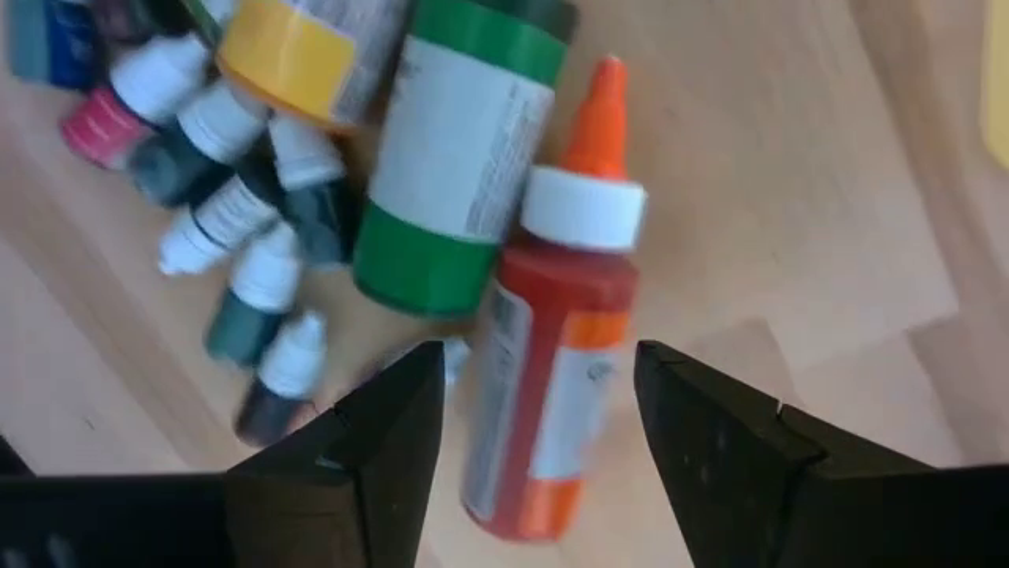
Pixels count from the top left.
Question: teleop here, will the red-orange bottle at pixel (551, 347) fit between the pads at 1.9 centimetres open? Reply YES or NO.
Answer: NO

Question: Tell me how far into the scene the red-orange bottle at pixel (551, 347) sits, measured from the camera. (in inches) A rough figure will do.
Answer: 5 inches

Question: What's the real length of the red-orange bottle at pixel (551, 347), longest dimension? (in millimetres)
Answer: 119 millimetres

